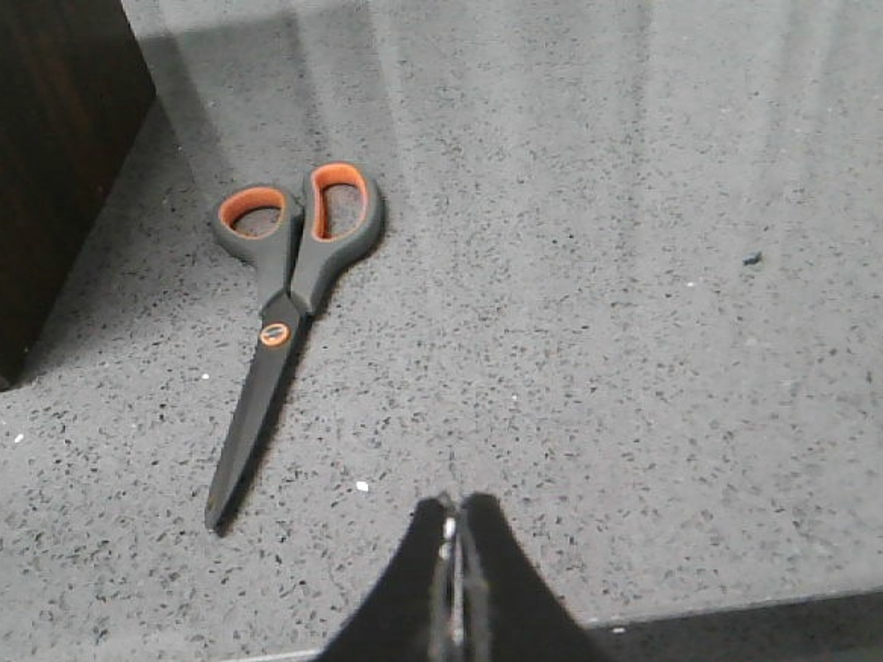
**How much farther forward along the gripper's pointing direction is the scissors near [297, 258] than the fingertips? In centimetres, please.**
That'd be 20.8 cm.

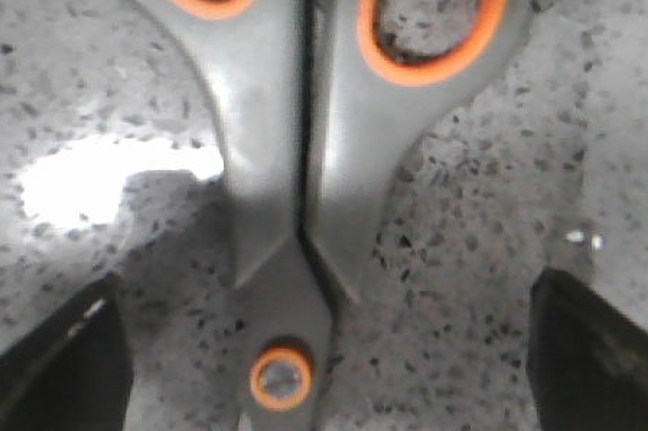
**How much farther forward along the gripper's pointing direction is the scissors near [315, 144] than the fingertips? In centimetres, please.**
That'd be 1.2 cm.

